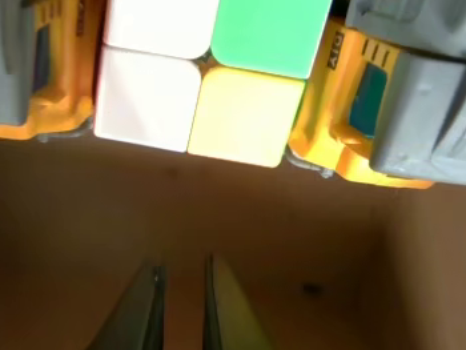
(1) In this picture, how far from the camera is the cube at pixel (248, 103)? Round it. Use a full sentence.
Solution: In this image, the depth of the cube at pixel (248, 103) is roughly 11 centimetres.
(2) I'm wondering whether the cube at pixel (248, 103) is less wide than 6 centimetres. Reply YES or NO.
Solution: YES
